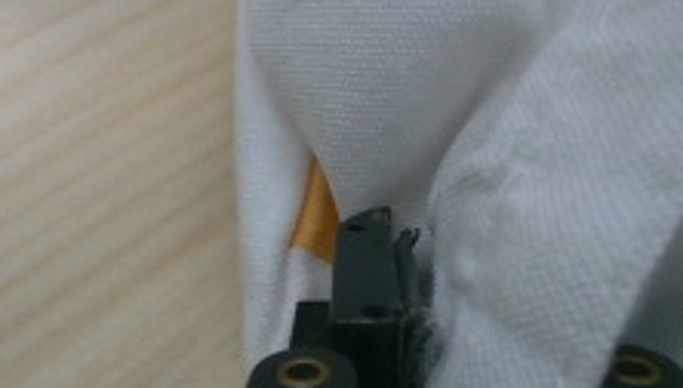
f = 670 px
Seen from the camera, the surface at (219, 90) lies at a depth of 16 cm.
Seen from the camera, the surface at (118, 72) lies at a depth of 16 cm.
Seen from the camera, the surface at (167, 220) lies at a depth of 14 cm.
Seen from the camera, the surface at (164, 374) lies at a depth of 12 cm.
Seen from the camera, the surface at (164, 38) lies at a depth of 17 cm.
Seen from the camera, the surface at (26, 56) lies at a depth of 16 cm.
